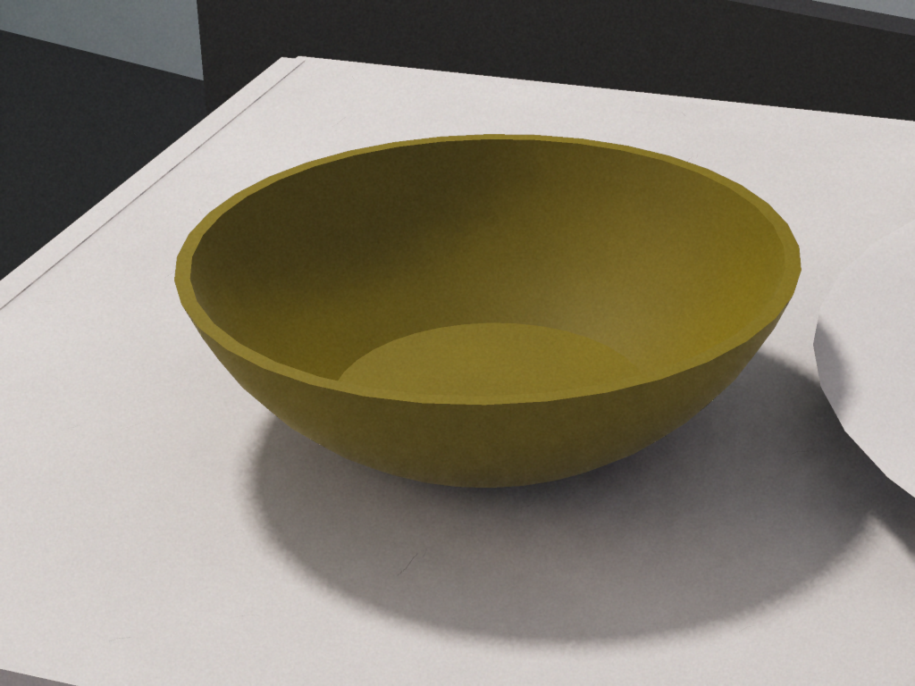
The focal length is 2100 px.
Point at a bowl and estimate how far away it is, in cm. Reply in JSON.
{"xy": [488, 300], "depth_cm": 45.0}
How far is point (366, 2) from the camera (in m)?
1.101
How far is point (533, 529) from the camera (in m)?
0.383
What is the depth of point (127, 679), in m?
0.346
